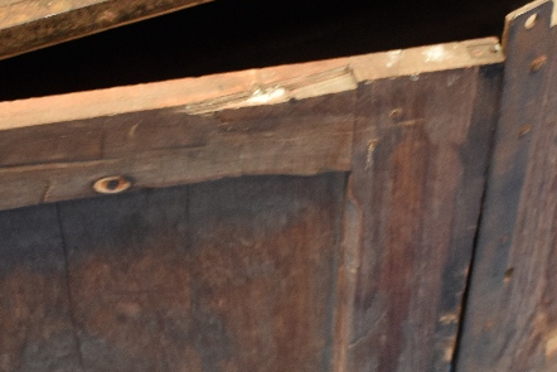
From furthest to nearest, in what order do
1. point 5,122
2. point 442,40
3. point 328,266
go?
point 442,40
point 328,266
point 5,122

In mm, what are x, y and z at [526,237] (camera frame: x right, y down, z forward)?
(273, 57, 1360)

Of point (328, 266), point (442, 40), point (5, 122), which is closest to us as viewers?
point (5, 122)

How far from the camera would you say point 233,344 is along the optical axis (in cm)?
135

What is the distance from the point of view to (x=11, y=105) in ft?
3.48

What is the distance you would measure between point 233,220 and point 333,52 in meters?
0.39

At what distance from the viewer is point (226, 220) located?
121 centimetres

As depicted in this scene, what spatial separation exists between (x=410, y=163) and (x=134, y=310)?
1.08 feet

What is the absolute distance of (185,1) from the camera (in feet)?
3.93

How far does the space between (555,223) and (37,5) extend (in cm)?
62

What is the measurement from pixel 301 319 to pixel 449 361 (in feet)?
0.71

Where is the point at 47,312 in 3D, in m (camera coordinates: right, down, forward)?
(-0.23, 0.13, 1.26)

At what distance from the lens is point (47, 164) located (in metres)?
1.09

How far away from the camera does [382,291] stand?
4.31 ft

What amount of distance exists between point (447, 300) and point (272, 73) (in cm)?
41

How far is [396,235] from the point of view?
1251 mm

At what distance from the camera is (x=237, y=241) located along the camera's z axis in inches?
48.6

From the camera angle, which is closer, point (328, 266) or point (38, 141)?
point (38, 141)

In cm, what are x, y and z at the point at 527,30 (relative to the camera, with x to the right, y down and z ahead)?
(22, -14, 109)

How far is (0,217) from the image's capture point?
3.77 feet

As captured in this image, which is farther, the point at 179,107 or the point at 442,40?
the point at 442,40

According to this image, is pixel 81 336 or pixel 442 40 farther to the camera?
pixel 442 40

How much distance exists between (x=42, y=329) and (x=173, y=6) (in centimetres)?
36
